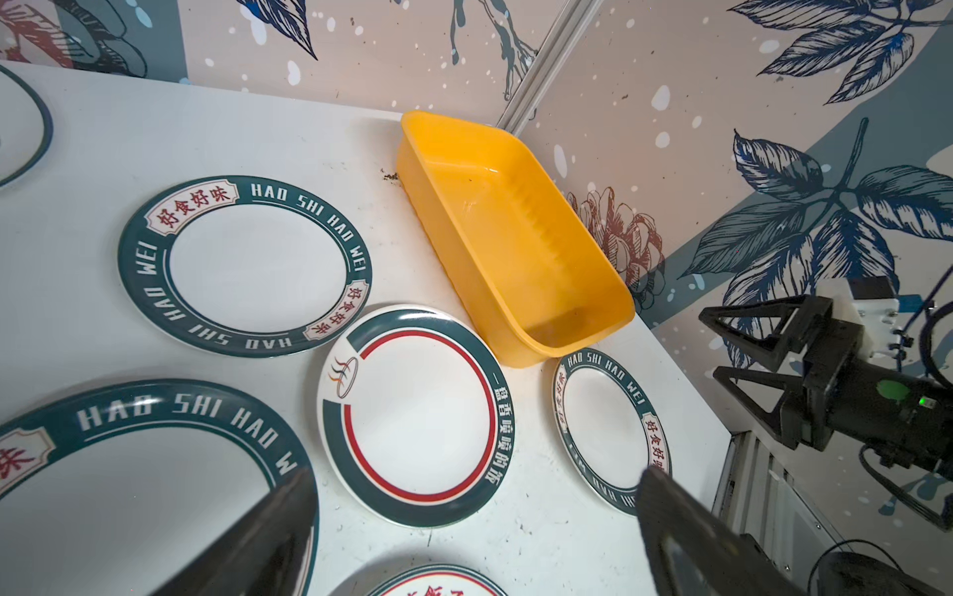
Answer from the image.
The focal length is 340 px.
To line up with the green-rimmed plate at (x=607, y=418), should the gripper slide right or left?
right
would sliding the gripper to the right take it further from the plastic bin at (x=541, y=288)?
No.
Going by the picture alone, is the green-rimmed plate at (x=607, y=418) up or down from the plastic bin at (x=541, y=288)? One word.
down
